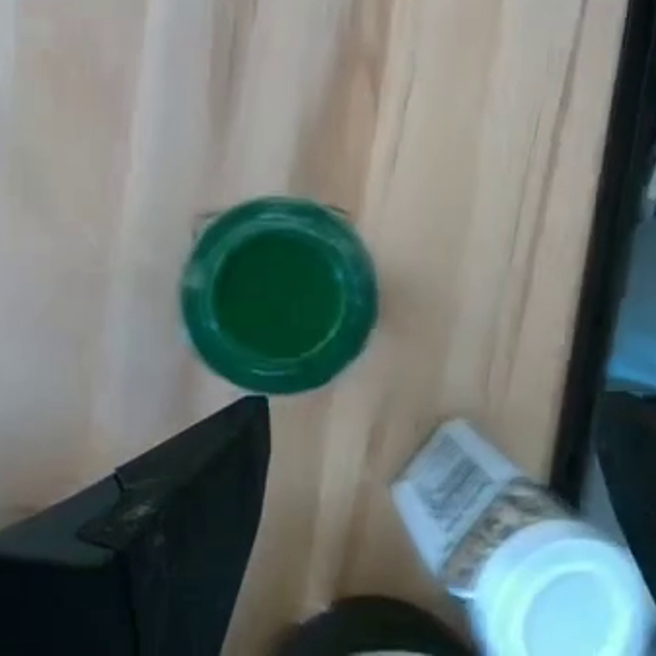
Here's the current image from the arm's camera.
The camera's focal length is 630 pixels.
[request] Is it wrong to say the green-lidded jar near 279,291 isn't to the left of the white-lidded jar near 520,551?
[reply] yes
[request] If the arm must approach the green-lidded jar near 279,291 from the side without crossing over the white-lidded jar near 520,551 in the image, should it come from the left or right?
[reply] left
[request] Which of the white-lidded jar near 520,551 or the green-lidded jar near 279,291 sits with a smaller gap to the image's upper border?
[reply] the green-lidded jar
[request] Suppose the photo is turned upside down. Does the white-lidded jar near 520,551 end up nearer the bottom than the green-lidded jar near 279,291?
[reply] no
